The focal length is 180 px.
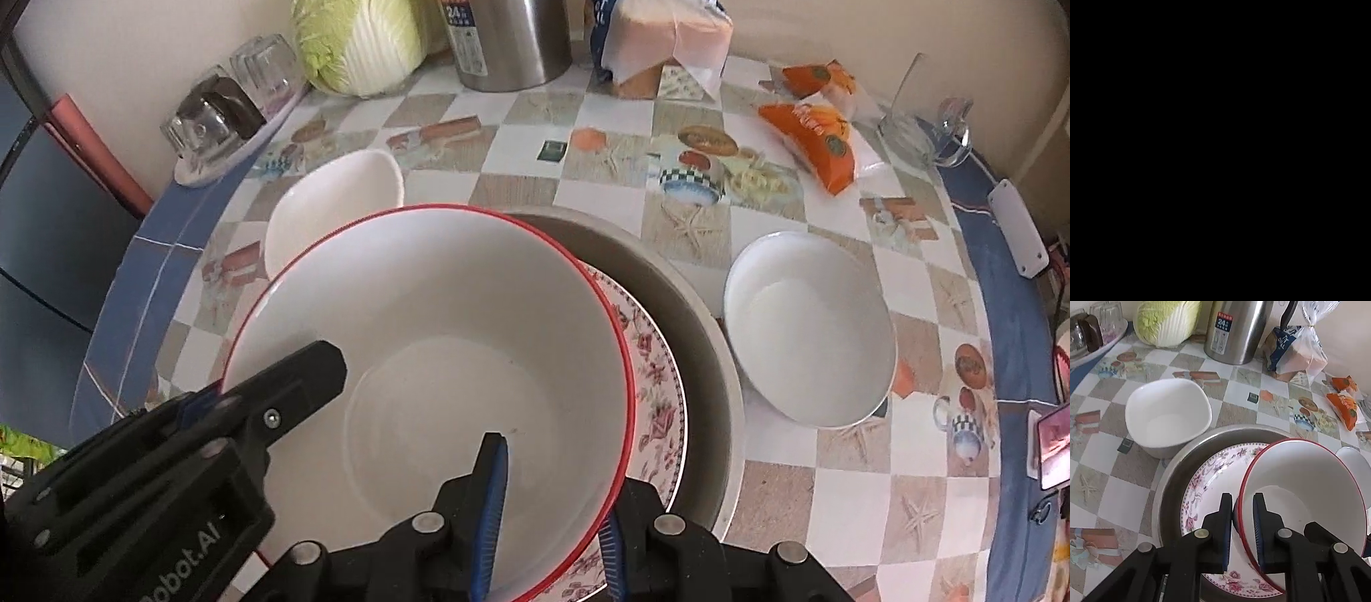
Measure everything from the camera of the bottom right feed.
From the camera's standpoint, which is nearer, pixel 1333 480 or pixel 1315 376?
pixel 1333 480

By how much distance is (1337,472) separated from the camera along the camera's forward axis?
0.437 ft

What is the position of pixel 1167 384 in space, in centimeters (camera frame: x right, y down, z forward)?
(-8.0, -9.8, 24.9)

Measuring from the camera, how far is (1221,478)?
0.219m

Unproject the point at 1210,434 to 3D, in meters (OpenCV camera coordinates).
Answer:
(-0.012, -0.020, 0.214)

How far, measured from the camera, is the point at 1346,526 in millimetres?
119

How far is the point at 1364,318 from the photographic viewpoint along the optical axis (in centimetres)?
27.9

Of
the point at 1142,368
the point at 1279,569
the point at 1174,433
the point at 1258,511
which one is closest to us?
the point at 1279,569

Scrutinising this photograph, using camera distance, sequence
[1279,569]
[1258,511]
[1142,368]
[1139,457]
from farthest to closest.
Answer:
[1142,368]
[1139,457]
[1258,511]
[1279,569]

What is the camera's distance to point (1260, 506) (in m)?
0.101

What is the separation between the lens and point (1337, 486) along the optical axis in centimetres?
13.6

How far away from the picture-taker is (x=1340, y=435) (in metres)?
0.350

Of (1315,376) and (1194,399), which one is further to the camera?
(1315,376)

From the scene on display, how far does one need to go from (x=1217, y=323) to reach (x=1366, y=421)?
0.477 meters

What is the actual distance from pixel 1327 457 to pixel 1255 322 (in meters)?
0.320

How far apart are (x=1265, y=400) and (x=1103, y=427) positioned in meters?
0.306

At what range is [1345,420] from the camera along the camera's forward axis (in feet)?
1.156

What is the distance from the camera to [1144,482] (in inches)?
9.35

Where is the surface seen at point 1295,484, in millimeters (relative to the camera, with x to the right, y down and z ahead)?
(70, 31, 159)

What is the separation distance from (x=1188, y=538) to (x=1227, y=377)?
346mm

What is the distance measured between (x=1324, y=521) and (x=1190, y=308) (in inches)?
16.56

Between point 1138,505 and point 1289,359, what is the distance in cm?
37.3
